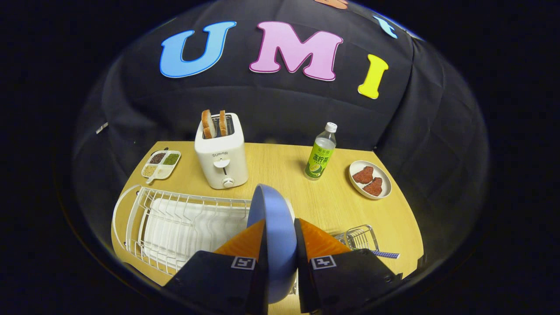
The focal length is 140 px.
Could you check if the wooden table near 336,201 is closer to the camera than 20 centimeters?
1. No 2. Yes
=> 1
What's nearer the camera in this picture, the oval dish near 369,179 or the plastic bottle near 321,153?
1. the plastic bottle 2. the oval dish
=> 1
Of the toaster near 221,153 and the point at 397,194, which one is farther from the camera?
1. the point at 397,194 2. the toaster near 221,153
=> 1
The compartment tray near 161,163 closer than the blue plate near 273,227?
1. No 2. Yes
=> 1
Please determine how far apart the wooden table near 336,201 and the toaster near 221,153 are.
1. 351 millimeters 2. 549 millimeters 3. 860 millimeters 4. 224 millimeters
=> 1
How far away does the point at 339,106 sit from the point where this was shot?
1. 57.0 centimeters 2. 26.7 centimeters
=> 1
